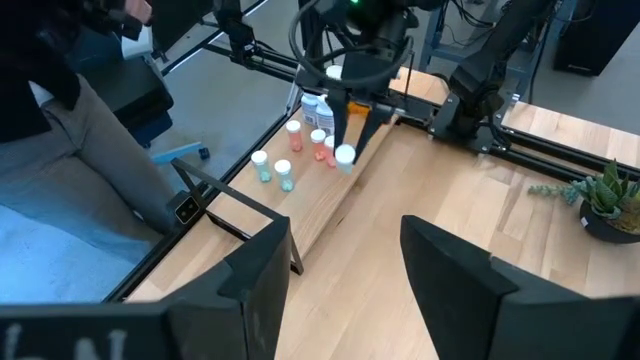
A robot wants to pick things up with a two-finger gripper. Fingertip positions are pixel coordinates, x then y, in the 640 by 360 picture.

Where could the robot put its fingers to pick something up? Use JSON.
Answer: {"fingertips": [[272, 175], [296, 179]]}

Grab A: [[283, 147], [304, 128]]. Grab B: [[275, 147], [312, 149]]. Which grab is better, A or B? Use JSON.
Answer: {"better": "A", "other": "misses"}

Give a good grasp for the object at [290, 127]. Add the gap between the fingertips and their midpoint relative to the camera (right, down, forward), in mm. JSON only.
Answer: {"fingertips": [[282, 138], [306, 136]], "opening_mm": 46, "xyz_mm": [-47, -79, 615]}

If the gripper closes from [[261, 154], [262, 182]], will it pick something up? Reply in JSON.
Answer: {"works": true}

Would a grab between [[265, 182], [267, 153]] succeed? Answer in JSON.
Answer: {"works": true}

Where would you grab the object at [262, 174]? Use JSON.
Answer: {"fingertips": [[248, 170], [274, 164]]}

